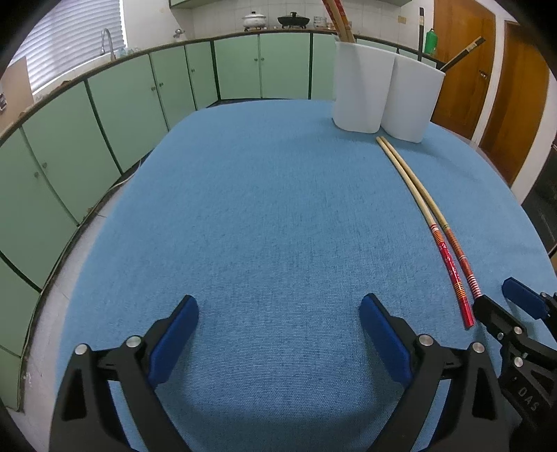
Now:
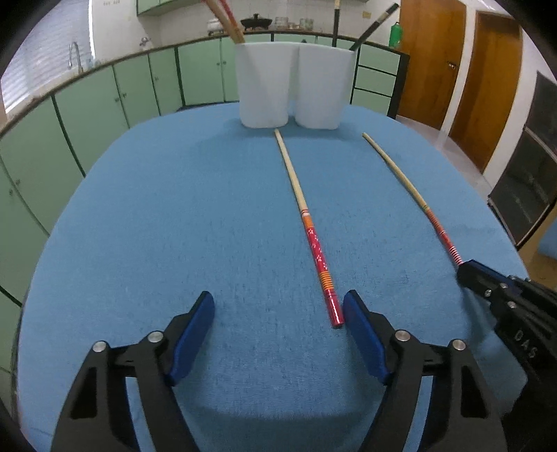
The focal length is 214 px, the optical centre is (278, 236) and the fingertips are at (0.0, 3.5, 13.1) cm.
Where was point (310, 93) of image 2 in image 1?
[403, 104]
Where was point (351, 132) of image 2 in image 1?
[433, 148]
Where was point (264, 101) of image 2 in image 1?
[364, 106]
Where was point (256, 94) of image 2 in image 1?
[359, 97]
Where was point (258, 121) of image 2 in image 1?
[353, 124]
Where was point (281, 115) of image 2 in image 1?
[376, 122]
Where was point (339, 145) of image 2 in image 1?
[430, 160]
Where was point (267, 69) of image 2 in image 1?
[373, 75]
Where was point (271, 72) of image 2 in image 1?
[374, 78]
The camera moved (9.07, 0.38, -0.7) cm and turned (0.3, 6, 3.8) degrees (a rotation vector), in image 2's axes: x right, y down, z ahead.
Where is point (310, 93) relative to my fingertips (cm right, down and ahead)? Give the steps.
In image 1: (403, 104)
Lens distortion: too large to triangulate
Depth ~ 22.5 cm
Right of the camera ~ 4.1 cm
Down from the camera ~ -18.3 cm
From the fingertips = (right, down, depth) - fingertips = (4.1, -18.3, 22.5) - (0.0, 3.5, 13.1) = (4.1, -21.8, 9.4) cm
If I closed now, would that point be between the fingertips? no
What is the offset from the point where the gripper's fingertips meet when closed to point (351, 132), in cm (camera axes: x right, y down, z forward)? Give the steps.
In image 1: (433, 148)
Lens distortion: too large to triangulate
Depth ~ 26.8 cm
Right of the camera ~ 10.5 cm
Down from the camera ~ -14.9 cm
From the fingertips = (right, down, depth) - fingertips = (10.5, -14.9, 26.8) - (0.0, 3.5, 13.1) = (10.5, -18.4, 13.7) cm
If I closed now, would that point be between the fingertips? no
